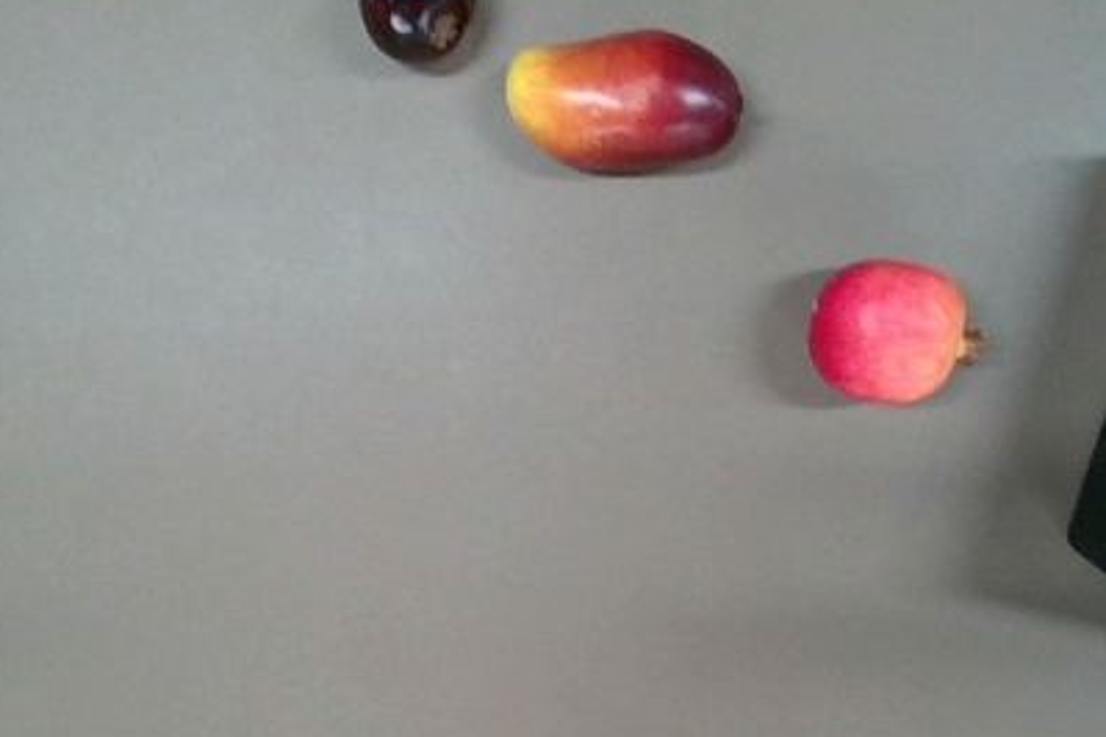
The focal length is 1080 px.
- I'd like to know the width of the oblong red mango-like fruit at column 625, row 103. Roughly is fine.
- 7 centimetres
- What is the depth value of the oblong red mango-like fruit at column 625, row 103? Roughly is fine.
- 54 centimetres
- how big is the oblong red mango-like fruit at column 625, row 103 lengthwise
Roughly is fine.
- 11 centimetres
